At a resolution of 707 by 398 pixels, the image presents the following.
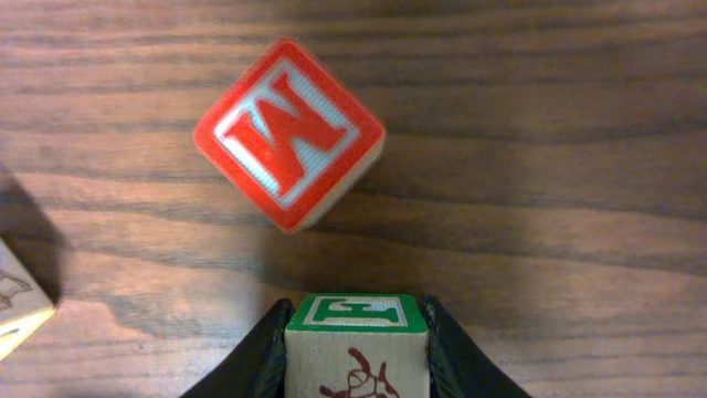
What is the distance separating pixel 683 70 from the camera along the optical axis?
98mm

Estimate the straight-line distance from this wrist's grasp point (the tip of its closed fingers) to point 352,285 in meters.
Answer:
0.013

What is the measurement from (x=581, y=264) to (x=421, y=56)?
0.242ft

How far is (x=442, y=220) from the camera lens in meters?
0.102

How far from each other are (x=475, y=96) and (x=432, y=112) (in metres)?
0.013

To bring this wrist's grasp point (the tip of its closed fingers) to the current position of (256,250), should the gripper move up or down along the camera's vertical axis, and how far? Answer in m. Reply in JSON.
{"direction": "up", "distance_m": 0.019}

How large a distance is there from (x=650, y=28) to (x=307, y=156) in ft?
0.339

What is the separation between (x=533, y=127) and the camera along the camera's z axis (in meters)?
0.100

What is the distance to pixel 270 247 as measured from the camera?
104 mm

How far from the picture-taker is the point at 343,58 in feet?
0.340

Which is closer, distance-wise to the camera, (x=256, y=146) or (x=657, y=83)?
(x=256, y=146)

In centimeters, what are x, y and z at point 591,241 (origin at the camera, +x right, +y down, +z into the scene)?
(6.7, 1.2, 9.9)

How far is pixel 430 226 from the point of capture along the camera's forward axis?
0.102 meters

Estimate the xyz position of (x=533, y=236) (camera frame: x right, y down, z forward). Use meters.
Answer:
(0.051, 0.011, 0.100)

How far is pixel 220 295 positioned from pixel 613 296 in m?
0.112

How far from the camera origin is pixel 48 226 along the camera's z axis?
10.8cm

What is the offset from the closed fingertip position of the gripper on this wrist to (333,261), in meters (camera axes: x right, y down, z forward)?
(-0.005, -0.016, 0.008)

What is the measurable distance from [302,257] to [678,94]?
115mm

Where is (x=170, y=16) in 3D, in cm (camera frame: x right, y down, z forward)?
(-5.4, -5.4, 10.7)

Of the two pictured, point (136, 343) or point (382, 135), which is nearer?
point (382, 135)

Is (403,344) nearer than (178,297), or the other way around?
(403,344)

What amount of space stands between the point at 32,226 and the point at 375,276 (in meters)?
0.105

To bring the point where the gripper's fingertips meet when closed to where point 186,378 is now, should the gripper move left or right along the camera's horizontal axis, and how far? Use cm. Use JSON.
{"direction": "left", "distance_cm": 4.8}

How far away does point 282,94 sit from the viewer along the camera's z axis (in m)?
0.074

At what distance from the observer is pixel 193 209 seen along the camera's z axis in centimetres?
10.6
